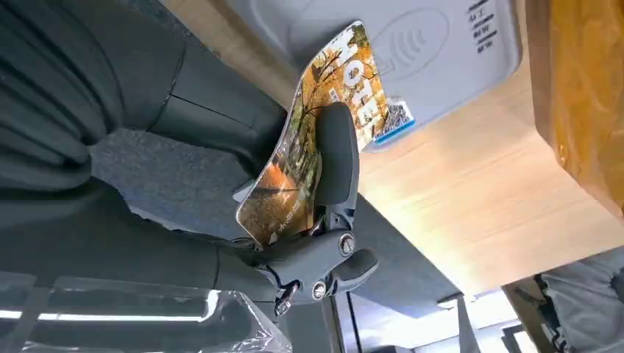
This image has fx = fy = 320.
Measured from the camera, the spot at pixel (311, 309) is 107.1 centimetres away.
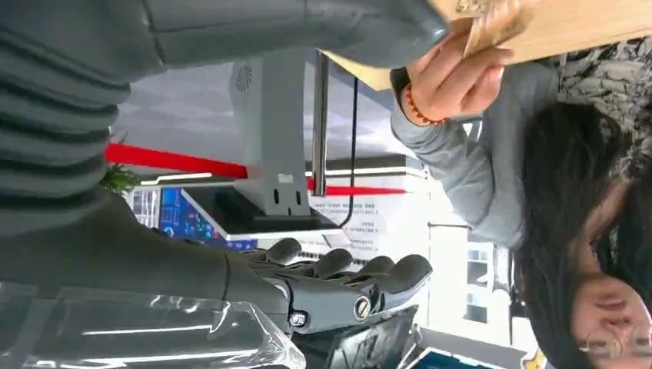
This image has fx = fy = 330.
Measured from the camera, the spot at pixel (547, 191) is 57.1 centimetres away.
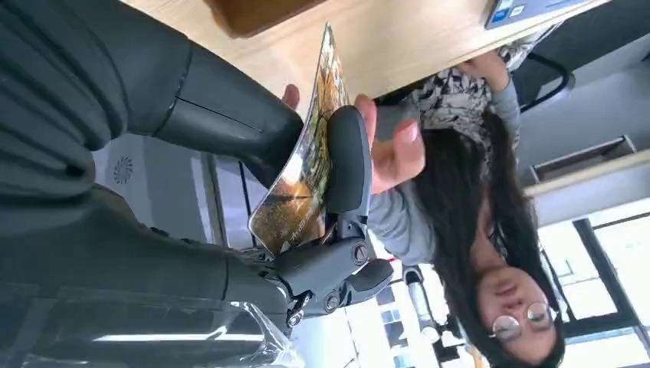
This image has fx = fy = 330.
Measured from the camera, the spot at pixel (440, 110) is 71.8 centimetres away.
